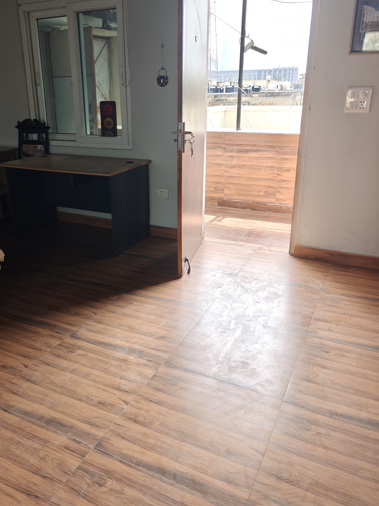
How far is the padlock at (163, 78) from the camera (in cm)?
346.4
